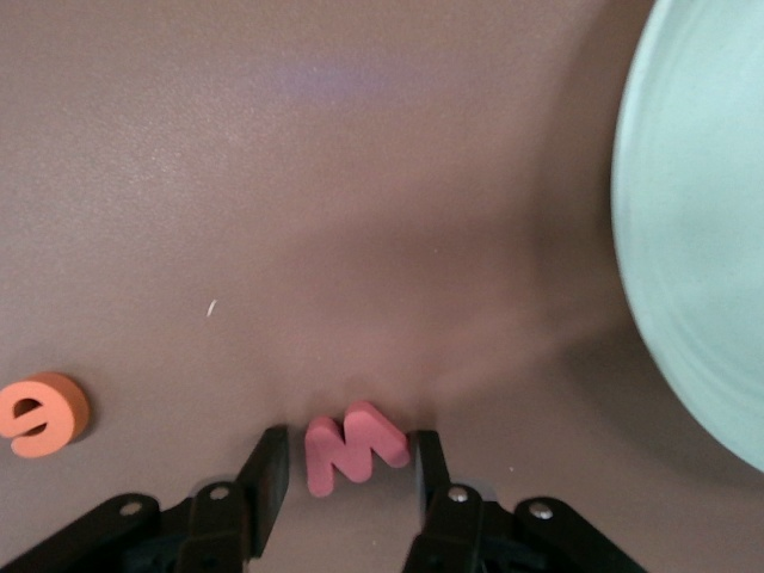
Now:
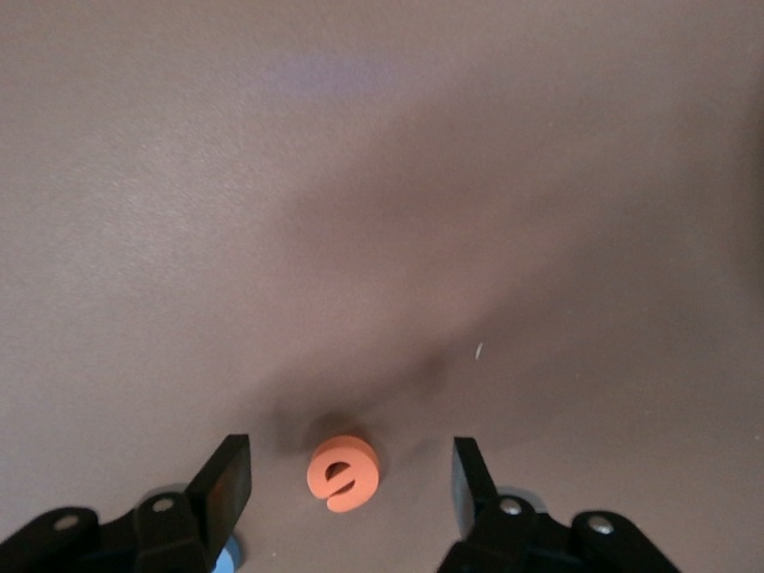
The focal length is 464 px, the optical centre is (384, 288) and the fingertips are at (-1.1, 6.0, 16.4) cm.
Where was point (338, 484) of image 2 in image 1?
[27, 424]
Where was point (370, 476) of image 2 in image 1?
[65, 423]
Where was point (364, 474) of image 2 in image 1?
[58, 419]
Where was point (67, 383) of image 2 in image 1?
out of view
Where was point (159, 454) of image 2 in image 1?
out of view
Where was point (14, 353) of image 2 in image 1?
out of view
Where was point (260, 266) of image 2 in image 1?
out of view
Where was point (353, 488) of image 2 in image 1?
[44, 433]
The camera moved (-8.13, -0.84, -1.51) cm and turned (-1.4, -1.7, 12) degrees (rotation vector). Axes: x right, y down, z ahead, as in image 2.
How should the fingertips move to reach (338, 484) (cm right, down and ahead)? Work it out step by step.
In image 1: (27, 424)
Lens distortion: small
With the camera's turn undone = (27, 424) rotated by (1.4, 1.7, -12) degrees = (85, 477)
Shift in x = 85 - 338 = -253 px
Pixels from centre = 85 - 384 = -299 px
Depth = (focal length * move right - pixels from centre * move ahead) / shift = (464 * (-8.13) - (-299) * (-1.51)) / (-253) = (-3772.32 - 451.49) / (-253) = -4223.81 / (-253) = 16.7 cm
Right of the camera = (x - centre x) * depth / focal length = (338 - 384) * 16.7 / 464 = -1.7 cm
Down from the camera = (y - centre y) * depth / focal length = (484 - 288) * 16.7 / 464 = 7.1 cm
From the fingertips = (right, down, depth) - fingertips = (-1.7, 7.1, 16.7) - (-1.1, 6.0, 16.4) = (-0.6, 1.1, 0.3) cm
Between the fingers? maybe
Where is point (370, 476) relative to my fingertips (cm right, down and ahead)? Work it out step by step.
In image 1: (65, 423)
Lens distortion: small
With the camera's turn undone = (65, 423) rotated by (1.4, 1.7, -12) degrees = (120, 469)
Shift in x = 120 - 370 = -250 px
Pixels from centre = 120 - 384 = -264 px
Depth = (focal length * move right - pixels from centre * move ahead) / shift = (464 * (-8.13) - (-264) * (-1.51)) / (-250) = (-3772.32 - 398.64) / (-250) = -4170.96 / (-250) = 16.7 cm
Right of the camera = (x - centre x) * depth / focal length = (370 - 384) * 16.7 / 464 = -0.5 cm
Down from the camera = (y - centre y) * depth / focal length = (476 - 288) * 16.7 / 464 = 6.8 cm
From the fingertips = (right, down, depth) - fingertips = (-0.5, 6.8, 16.7) - (-1.1, 6.0, 16.4) = (0.6, 0.8, 0.3) cm
Between the fingers? yes
